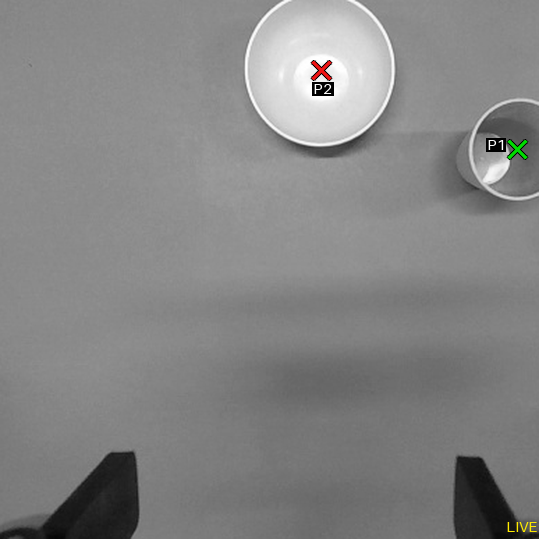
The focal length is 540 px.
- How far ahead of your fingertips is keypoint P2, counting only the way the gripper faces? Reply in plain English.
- 0.384m ahead.
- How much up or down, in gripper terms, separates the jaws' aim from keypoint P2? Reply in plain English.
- Nudge it 0.211m up.
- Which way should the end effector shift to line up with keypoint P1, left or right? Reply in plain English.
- It's right for keypoint P1.
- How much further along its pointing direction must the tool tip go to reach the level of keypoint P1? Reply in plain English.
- 0.378m or so.
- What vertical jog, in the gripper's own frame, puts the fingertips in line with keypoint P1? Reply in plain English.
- Move 0.135m up.
